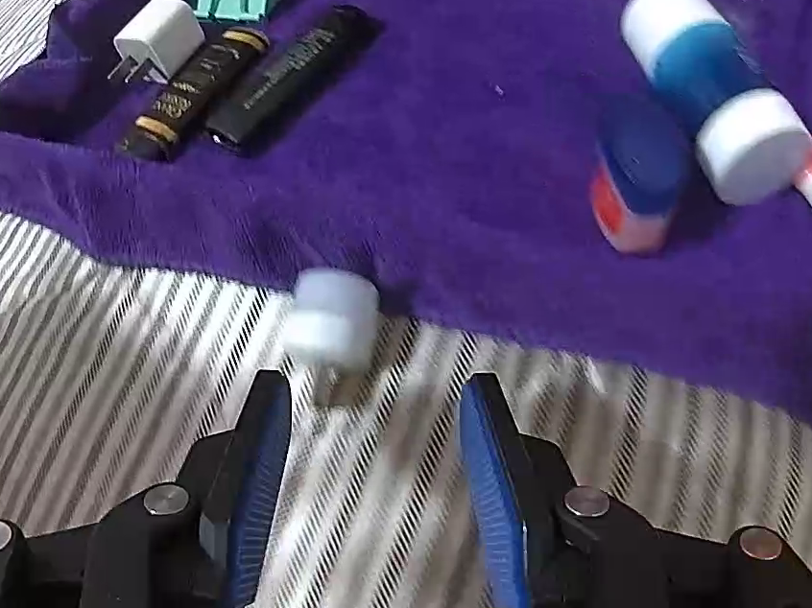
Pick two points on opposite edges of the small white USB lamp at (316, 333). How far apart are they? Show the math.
True size ≈ 2.3 cm
Edge pixels: (284, 326), (373, 346)
Size in pixels = √((373 - 284)² + (346 - 326)²) = 91 px
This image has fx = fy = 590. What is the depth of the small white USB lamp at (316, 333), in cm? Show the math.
Depth = focal length · true size / size in pixels = 590 · 2.3 / 91 = 14.9 cm
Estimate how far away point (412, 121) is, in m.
0.20
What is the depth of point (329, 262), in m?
0.15
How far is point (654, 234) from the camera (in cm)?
14.5
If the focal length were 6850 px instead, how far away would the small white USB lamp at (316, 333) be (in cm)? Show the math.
Depth = focal length · true size / size in pixels = 6850 · 2.3 / 91 = 173.1 cm
